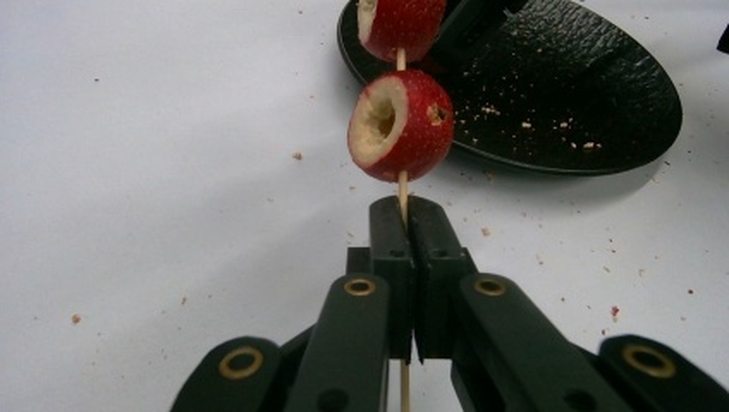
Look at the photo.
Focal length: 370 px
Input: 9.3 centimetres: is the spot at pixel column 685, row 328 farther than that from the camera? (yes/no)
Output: yes
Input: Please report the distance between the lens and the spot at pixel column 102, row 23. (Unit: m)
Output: 0.234
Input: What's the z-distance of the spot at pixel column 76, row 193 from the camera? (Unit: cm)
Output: 15.9
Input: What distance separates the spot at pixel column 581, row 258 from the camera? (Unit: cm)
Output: 16.9
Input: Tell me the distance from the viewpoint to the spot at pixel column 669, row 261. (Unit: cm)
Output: 17.4
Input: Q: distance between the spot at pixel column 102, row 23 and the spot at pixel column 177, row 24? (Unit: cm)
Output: 4.4
